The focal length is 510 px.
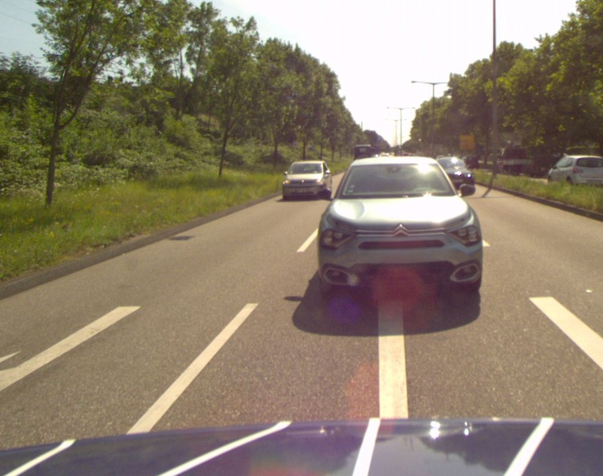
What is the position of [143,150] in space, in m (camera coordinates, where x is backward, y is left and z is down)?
(-25.82, 7.42, -4.37)

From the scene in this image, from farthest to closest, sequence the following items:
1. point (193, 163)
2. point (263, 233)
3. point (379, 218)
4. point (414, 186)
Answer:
1. point (193, 163)
2. point (263, 233)
3. point (414, 186)
4. point (379, 218)

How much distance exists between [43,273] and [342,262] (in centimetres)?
486

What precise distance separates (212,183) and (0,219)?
11.9m

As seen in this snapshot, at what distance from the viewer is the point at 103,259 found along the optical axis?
891cm

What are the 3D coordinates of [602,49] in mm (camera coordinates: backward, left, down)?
(-24359, -16276, -10042)

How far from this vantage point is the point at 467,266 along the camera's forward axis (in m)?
4.92

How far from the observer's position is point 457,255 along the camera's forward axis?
5029 mm

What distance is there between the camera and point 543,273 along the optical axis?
6649 mm

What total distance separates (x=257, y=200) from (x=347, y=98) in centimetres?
3823

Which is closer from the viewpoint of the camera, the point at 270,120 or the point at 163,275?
the point at 163,275

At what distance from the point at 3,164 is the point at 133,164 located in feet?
22.1

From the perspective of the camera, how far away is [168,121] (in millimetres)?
30356

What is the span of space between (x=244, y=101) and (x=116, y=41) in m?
13.4

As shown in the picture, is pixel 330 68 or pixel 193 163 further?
pixel 330 68

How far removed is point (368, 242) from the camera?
498cm

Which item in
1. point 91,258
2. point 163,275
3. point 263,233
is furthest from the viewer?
point 263,233

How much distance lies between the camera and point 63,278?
783 centimetres

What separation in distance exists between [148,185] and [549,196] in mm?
15752

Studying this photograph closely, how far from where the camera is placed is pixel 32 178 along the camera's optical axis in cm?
1642

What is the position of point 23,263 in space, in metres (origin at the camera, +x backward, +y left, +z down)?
(-8.20, 3.91, 0.30)

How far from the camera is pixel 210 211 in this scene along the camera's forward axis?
14.9 m

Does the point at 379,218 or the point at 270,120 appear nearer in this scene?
the point at 379,218
